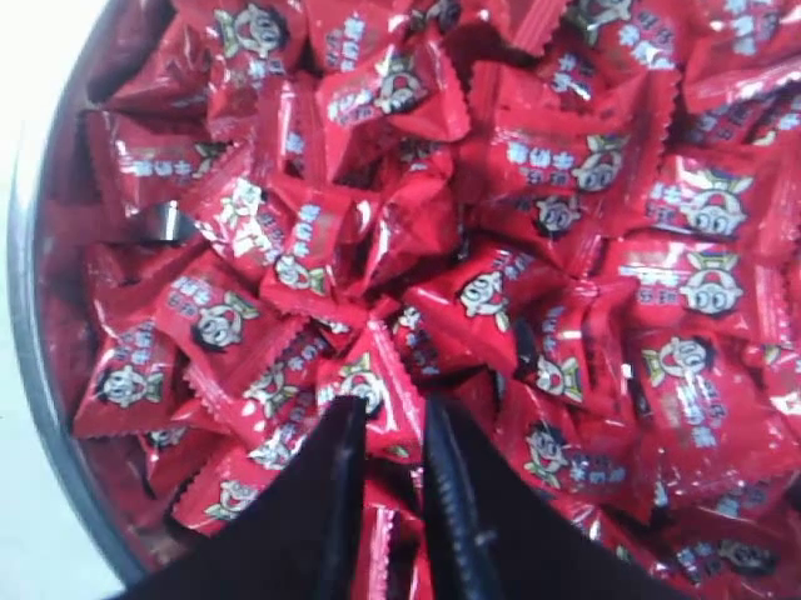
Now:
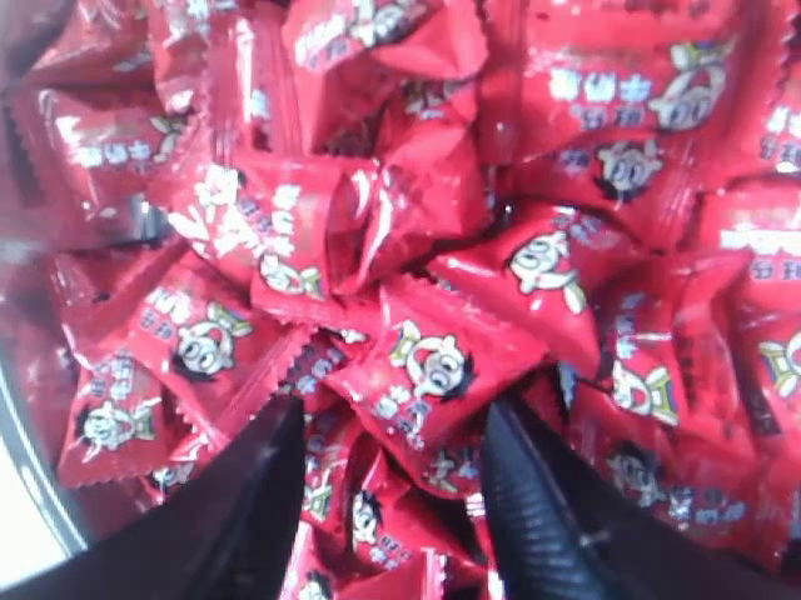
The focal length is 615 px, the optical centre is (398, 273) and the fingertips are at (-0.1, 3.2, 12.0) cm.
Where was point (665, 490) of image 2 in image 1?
[568, 458]
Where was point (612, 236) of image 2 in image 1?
[540, 268]
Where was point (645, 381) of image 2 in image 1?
[560, 368]
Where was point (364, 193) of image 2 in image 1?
[366, 217]
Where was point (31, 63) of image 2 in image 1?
[109, 93]
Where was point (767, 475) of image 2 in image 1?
[641, 448]
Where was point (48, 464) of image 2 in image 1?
[64, 417]
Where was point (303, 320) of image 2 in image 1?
[299, 312]
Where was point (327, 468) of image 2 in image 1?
[303, 434]
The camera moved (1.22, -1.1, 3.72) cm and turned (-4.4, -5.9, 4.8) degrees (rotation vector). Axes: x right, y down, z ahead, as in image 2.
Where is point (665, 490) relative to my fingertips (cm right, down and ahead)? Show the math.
Same point in image 1: (568, 458)
Lens distortion: small
Corrected for the turn = (568, 458) rotated by (4.4, 5.9, -4.8) degrees = (648, 396)
Parallax in y = 396 - 490 = -94 px
Pixels from centre = 396 - 273 = 123 px
Depth = (focal length · move down - pixels from centre · move ahead) / parallax = (615 · (-1.1) - 123 · 3.72) / (-94) = (-676.5 - 457.56) / (-94) = -1134.06 / (-94) = 12.1 cm
Right of the camera = (x - centre x) · depth / focal length = (665 - 398) · 12.1 / 615 = 5.3 cm
Down from the camera = (y - centre y) · depth / focal length = (490 - 273) · 12.1 / 615 = 4.3 cm
From the fingertips = (right, down, depth) - fingertips = (5.3, 4.3, 12.1) - (-0.1, 3.2, 12.0) = (5.4, 1.1, 0.1) cm
Is that point where the fingertips would close? no
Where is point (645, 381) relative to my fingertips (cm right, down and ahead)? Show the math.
Same point in image 1: (560, 368)
Lens distortion: small
Corrected for the turn = (560, 368) rotated by (4.4, 5.9, -4.8) degrees = (634, 306)
Parallax in y = 306 - 381 = -75 px
Pixels from centre = 306 - 273 = 33 px
Depth = (focal length · move down - pixels from centre · move ahead) / parallax = (615 · (-1.1) - 33 · 3.72) / (-75) = (-676.5 - 122.76) / (-75) = -799.26 / (-75) = 10.7 cm
Right of the camera = (x - centre x) · depth / focal length = (645 - 398) · 10.7 / 615 = 4.3 cm
Down from the camera = (y - centre y) · depth / focal length = (381 - 273) · 10.7 / 615 = 1.9 cm
From the fingertips = (right, down, depth) - fingertips = (4.3, 1.9, 10.7) - (-0.1, 3.2, 12.0) = (4.4, -1.3, -1.3) cm
Is that point where the fingertips would close? no
